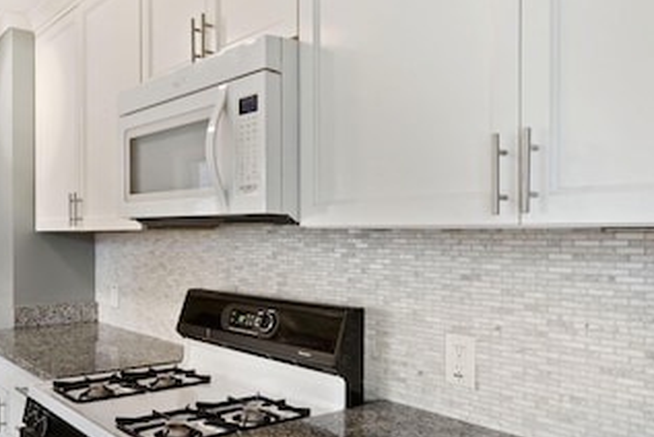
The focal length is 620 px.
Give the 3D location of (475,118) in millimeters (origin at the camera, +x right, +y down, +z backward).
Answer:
(246, -173, -1160)

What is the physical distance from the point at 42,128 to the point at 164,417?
1.73 metres

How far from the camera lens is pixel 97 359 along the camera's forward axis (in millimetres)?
2075

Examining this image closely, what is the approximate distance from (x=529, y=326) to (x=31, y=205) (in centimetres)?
222

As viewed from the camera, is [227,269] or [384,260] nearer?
[384,260]

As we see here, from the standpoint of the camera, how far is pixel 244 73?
57.4 inches

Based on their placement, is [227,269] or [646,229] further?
[227,269]

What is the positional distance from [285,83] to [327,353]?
2.26 ft

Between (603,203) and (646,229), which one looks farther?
(646,229)

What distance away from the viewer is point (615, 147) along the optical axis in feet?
3.31

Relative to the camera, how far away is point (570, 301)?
4.43 ft

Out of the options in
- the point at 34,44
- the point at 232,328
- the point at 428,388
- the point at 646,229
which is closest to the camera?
the point at 646,229

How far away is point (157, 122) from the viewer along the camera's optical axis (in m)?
1.75

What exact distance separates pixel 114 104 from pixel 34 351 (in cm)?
96

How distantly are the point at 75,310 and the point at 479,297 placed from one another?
2.06m

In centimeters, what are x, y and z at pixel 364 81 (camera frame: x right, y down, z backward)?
(7, -28, -134)

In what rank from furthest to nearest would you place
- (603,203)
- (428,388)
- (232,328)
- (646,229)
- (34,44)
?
1. (34,44)
2. (232,328)
3. (428,388)
4. (646,229)
5. (603,203)

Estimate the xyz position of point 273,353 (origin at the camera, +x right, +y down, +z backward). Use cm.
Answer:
(-16, 38, -175)

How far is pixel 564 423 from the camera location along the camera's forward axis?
1.35 meters

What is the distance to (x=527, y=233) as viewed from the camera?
142cm

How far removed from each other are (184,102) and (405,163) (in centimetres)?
69

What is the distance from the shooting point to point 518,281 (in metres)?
1.42

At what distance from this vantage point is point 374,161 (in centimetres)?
132
